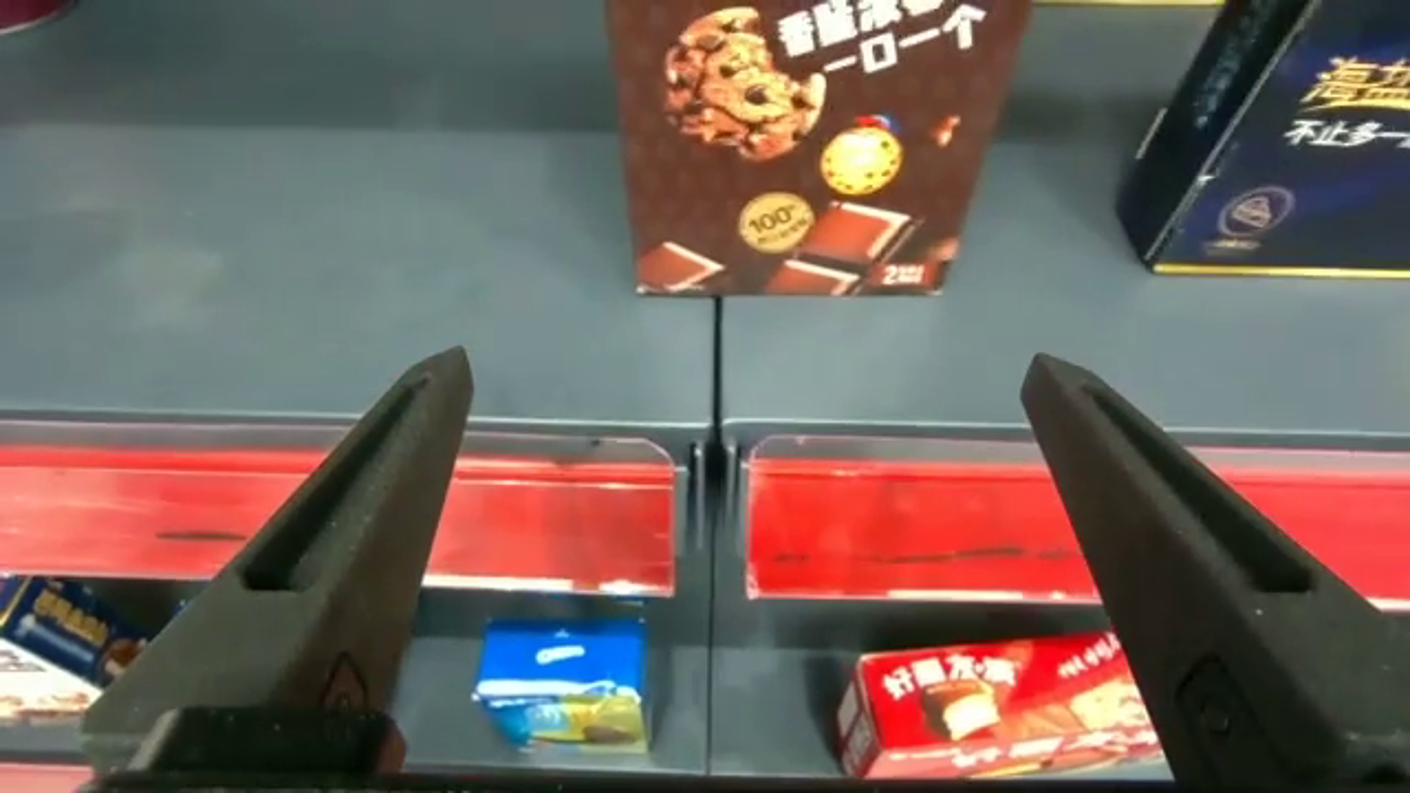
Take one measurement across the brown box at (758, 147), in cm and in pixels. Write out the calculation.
Actual size ≈ 9.0 cm
Edges: (624, 147), (983, 147)
Size in the image = 983 - 624 = 359 px
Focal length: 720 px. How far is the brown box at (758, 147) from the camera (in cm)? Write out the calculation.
Depth = focal length × actual size / size in the image = 720 × 9.0 / 359 = 18.1 cm
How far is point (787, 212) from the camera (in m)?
0.195
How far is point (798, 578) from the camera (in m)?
0.196
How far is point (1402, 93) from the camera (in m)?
0.178
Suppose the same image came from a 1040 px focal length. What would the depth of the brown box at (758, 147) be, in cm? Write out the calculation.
Depth = focal length × actual size / size in the image = 1040 × 9.0 / 359 = 26.1 cm
